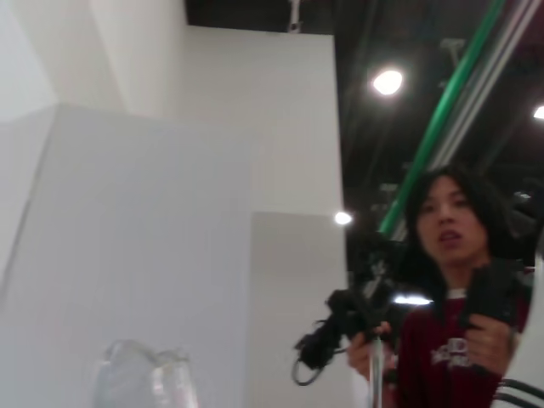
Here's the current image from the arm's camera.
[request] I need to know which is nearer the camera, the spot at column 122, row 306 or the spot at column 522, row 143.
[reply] the spot at column 122, row 306
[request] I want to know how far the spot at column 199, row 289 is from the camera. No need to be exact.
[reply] 3 feet
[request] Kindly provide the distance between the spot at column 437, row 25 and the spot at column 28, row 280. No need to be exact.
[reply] 12 feet
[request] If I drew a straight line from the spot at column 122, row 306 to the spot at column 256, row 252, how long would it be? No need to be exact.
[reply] 4 feet
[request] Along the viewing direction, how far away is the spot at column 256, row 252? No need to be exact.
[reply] 7 feet
